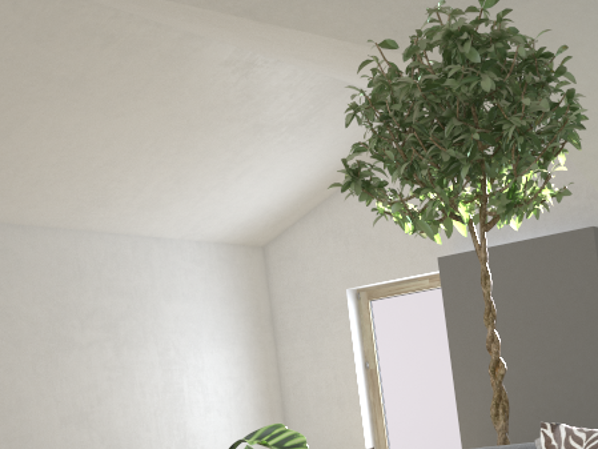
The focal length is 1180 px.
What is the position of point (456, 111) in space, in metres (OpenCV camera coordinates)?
(0.48, -0.34, 3.60)

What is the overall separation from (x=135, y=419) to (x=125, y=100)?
10.3 feet

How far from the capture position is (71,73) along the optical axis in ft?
28.3

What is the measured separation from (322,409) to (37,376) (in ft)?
11.0

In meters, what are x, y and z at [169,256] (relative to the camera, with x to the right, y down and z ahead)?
(-1.23, 0.32, 11.66)

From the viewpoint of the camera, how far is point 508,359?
10.7 m

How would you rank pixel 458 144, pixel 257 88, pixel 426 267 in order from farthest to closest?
1. pixel 426 267
2. pixel 257 88
3. pixel 458 144

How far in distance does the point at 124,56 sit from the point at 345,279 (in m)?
4.29

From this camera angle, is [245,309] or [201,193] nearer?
[201,193]

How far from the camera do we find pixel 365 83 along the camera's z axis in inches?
396

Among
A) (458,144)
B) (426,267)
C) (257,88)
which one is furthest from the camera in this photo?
(426,267)

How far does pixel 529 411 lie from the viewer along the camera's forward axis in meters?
10.6

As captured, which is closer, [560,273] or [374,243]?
[560,273]

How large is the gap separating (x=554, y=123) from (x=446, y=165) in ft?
1.14

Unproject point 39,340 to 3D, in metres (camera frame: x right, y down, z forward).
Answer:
(-2.16, 0.98, 10.13)

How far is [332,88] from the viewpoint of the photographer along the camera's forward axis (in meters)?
10.4

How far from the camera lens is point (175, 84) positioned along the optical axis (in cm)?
930

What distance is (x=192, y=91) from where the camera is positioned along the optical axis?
9.49 meters

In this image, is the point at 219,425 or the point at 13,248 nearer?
the point at 13,248

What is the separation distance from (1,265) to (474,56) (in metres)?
7.34

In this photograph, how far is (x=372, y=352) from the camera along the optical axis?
12210 mm

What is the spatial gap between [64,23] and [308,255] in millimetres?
4993

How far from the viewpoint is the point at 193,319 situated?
1175 cm
